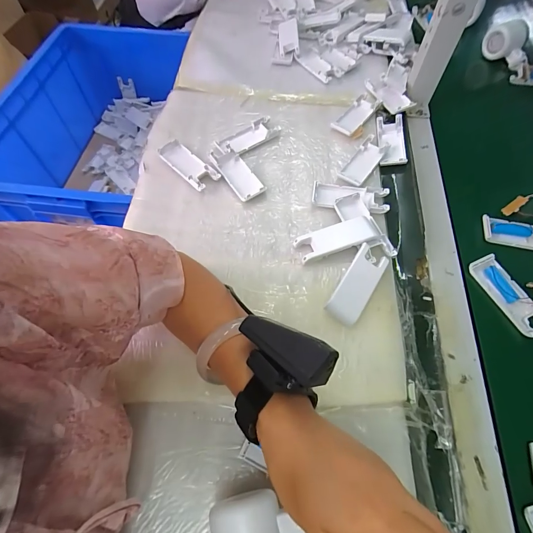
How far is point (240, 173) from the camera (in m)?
0.474
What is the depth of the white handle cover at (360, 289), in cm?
38.4
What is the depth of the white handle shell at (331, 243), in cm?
42.0
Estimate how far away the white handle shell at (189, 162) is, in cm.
48.3
